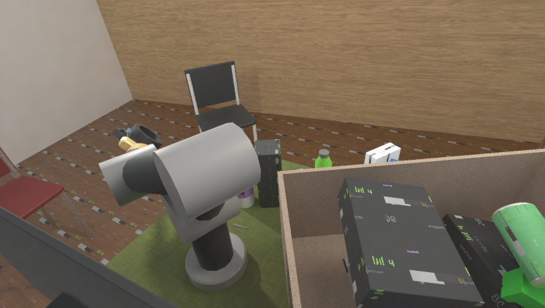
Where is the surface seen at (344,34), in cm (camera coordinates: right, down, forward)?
(67.1, -111.6, 259.5)

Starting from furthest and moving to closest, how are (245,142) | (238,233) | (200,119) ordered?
1. (200,119)
2. (238,233)
3. (245,142)

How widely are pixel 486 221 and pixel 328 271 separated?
38.0 cm

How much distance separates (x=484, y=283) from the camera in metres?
0.512

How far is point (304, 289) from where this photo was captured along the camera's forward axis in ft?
1.997

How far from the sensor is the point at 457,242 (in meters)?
0.580

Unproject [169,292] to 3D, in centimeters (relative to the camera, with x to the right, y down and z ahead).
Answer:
(-23.1, 31.3, 62.6)

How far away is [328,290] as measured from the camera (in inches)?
23.75

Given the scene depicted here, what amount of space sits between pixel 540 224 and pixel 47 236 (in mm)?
658

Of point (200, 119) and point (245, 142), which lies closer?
point (245, 142)

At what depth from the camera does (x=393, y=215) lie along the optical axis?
47.0 centimetres

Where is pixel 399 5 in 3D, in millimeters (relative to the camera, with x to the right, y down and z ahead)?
(1064, -1247, 2324)

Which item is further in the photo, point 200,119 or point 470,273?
point 200,119

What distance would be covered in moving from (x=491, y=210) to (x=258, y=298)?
61.8cm

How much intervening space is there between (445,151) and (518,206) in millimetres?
2367

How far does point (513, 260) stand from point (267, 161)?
554 mm

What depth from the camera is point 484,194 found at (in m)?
0.669

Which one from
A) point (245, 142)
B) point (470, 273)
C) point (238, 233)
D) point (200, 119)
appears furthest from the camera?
point (200, 119)

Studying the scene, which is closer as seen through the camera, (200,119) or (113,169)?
(113,169)

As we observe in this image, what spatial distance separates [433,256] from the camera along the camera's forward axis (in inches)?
16.45

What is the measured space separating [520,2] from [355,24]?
3.882 ft

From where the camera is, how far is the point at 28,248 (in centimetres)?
28.5

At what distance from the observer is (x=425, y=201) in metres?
0.509
